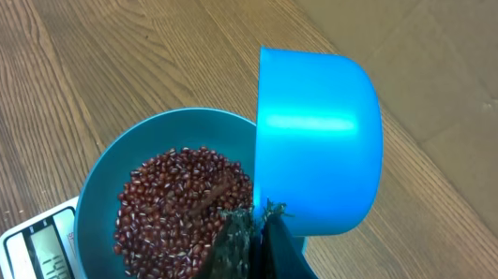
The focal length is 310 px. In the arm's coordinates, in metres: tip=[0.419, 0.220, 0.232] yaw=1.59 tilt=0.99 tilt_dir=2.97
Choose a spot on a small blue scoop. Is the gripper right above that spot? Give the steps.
Small blue scoop: at (318, 147)
Going straight down, the gripper lands at: (199, 267)
Offset right in the picture ~ 0.013 m
Offset up in the picture ~ 0.022 m
Picture right, in the arm's axes = (cos(yaw), sin(yaw)) = (cos(1.59), sin(1.59)) = (-0.019, 1.000)
Picture up, in the arm's axes = (-sin(yaw), cos(yaw)) = (-1.000, -0.019)
Move = offset right * picture right + offset up * picture up = 0.013 * (-0.019, 1.000) + 0.022 * (-1.000, -0.019) = (-0.022, 0.013) m
Target = tip + move = (0.419, 0.220) + (-0.022, 0.013) = (0.397, 0.233) m
Distance to move = sqrt((-0.022)**2 + 0.013**2) = 0.026 m
Lined up (within 0.02 m)? 0.026 >= 0.02, so no
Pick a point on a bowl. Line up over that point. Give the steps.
Bowl: at (188, 126)
Going straight down, the gripper lands at: (199, 267)
Offset right in the picture ~ -0.025 m
Offset up in the picture ~ 0.111 m
Picture right, in the arm's axes = (cos(yaw), sin(yaw)) = (cos(1.59), sin(1.59)) = (-0.019, 1.000)
Picture up, in the arm's axes = (-sin(yaw), cos(yaw)) = (-1.000, -0.019)
Move = offset right * picture right + offset up * picture up = -0.025 * (-0.019, 1.000) + 0.111 * (-1.000, -0.019) = (-0.111, -0.027) m
Target = tip + move = (0.419, 0.220) + (-0.111, -0.027) = (0.308, 0.193) m
Distance to move = sqrt((-0.111)**2 + (-0.027)**2) = 0.114 m
Lined up already (within 0.02 m)? 0.114 >= 0.02, so no
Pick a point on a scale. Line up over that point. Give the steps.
Scale: at (35, 246)
Going straight down, the gripper lands at: (199, 267)
Offset right in the picture ~ -0.135 m
Offset up in the picture ~ 0.014 m
Picture right, in the arm's axes = (cos(yaw), sin(yaw)) = (cos(1.59), sin(1.59)) = (-0.019, 1.000)
Picture up, in the arm's axes = (-sin(yaw), cos(yaw)) = (-1.000, -0.019)
Move = offset right * picture right + offset up * picture up = -0.135 * (-0.019, 1.000) + 0.014 * (-1.000, -0.019) = (-0.011, -0.135) m
Target = tip + move = (0.419, 0.220) + (-0.011, -0.135) = (0.408, 0.085) m
Distance to move = sqrt((-0.011)**2 + (-0.135)**2) = 0.135 m
Lined up already (within 0.02 m)? 0.135 >= 0.02, so no
